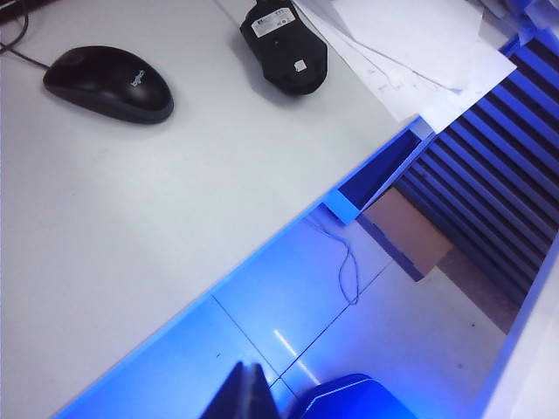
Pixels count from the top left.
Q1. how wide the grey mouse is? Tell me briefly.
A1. Around 0.059 meters across.

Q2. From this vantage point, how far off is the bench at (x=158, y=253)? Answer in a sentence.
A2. The depth is 0.314 meters.

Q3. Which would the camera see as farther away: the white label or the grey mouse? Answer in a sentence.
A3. I'd go with the white label.

